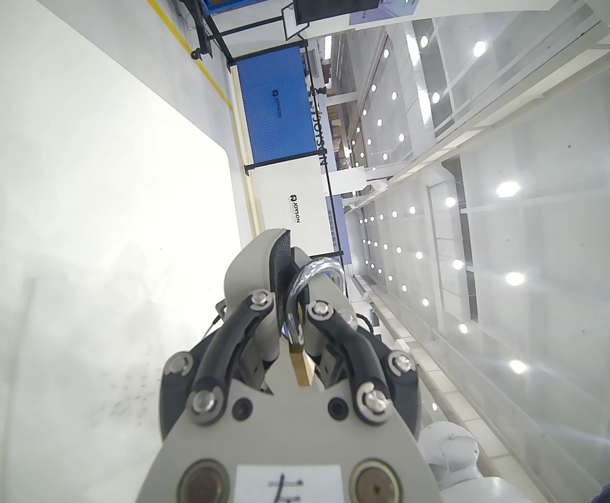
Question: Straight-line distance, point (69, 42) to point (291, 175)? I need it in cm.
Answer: 321

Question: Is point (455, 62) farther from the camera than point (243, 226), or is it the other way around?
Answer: point (455, 62)

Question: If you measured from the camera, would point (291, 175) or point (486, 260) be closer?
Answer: point (291, 175)

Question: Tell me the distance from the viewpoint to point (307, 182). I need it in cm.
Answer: 329

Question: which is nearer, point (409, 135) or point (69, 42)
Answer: point (69, 42)

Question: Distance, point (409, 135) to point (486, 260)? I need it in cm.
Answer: 367

